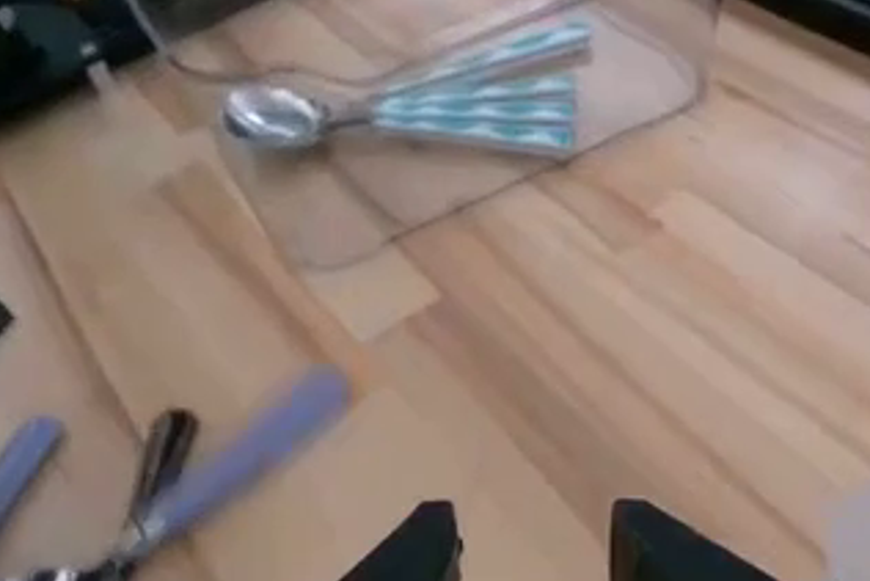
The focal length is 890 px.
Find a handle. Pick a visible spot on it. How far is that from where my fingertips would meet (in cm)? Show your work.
Where the fingertips would meet: at (547, 530), depth ≈ 10.9 cm
Handle: at (317, 400), depth ≈ 35.7 cm
Forward = object depth − fingertip depth = 35.7 − 10.9 = 24.8 cm
Right of the fingertips ≈ -6.8 cm
Down from the fingertips ≈ -1.0 cm
Straight-line distance = √(forward² + right² + down²) = √(24.8² + (-6.8)² + (-1.0)²) = 25.7 cm
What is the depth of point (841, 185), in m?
0.39
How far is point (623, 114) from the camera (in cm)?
44.0
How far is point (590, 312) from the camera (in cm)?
36.5
